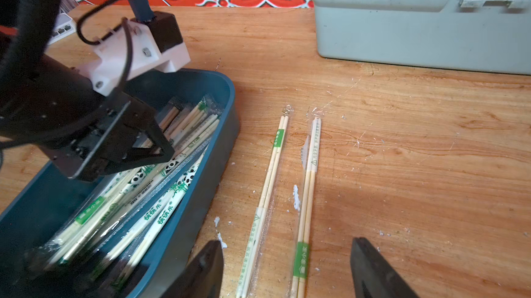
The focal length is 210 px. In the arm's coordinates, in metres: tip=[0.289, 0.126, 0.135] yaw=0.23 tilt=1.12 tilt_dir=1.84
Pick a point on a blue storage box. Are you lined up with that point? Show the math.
Blue storage box: pixel (45, 296)
Spot straight below the gripper: (298, 276)
Offset right in the picture ≈ -0.216 m
Offset up in the picture ≈ -0.016 m
Picture right, in the arm's axes = (cos(yaw), sin(yaw)) = (cos(0.23), sin(0.23)) = (0.974, 0.228)
Picture up, in the arm's axes = (-sin(yaw), cos(yaw)) = (-0.228, 0.974)
Move = offset right × picture right + offset up × picture up = -0.216 × (0.974, 0.228) + (-0.016) × (-0.228, 0.974) = (-0.207, -0.065) m
New position = tip + move = (0.289, 0.126) + (-0.207, -0.065) = (0.082, 0.061) m
Distance to move = √((-0.207)² + (-0.065)²) = 0.217 m
Lined up (within 0.02 m)? 0.217 ≥ 0.02, so no
